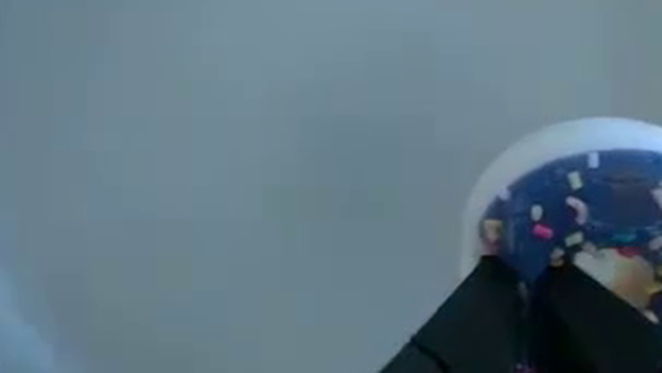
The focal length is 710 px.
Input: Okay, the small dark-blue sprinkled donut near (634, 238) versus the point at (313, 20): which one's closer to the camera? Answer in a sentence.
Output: Between the small dark-blue sprinkled donut near (634, 238) and the point at (313, 20), the lens is nearest to the small dark-blue sprinkled donut near (634, 238).
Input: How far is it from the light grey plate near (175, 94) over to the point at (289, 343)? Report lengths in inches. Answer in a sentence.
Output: The actual distance between the light grey plate near (175, 94) and the point at (289, 343) is close to 2.3 inches.
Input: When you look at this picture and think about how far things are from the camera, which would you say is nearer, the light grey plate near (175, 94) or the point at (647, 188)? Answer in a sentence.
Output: Looking at the light grey plate near (175, 94) and the point at (647, 188), the camera sits closer to the point at (647, 188).
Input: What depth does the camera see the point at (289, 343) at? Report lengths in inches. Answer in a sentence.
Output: The point at (289, 343) lies at roughly 6.1 inches from the camera.
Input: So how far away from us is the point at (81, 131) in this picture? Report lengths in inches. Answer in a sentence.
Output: Along the camera's viewing axis, the point at (81, 131) is 5.9 inches out.
